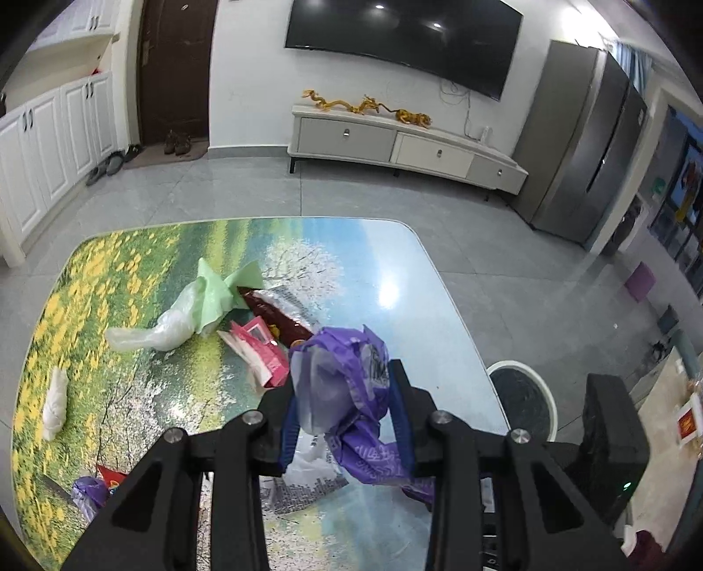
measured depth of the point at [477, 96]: 1.39 meters.
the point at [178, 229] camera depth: 0.32 meters.
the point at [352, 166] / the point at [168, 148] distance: 1.50 meters.
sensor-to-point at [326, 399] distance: 0.10 meters.
